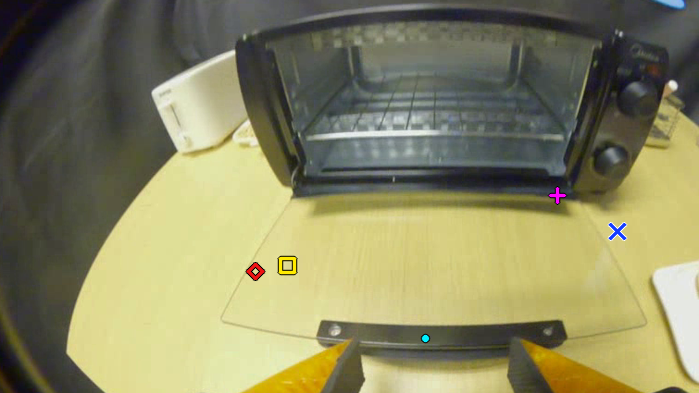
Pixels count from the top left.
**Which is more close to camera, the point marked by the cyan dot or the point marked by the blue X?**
The point marked by the cyan dot, it seems.

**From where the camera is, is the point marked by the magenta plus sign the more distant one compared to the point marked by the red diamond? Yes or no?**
No.

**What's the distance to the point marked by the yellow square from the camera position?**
About 270 mm.

